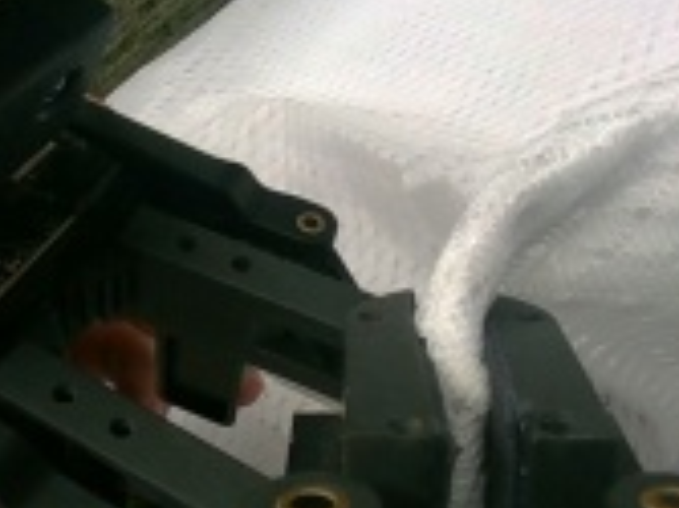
The depth of pixel (306, 62) is 33.8 cm.
The z-distance from the camera to pixel (571, 355) is 8.7 cm.
The depth of pixel (420, 128) is 28.3 cm.
The estimated depth of pixel (445, 445) from the camera is 7.4 cm.
Relative to the camera, pixel (502, 83) sits at a depth of 28.2 cm.
From where the picture was taken, pixel (335, 99) is about 31.4 cm away.
The actual distance between pixel (306, 62) and pixel (502, 83) is close to 8.7 cm.
The camera's distance to pixel (254, 262) comes out to 15.3 cm.
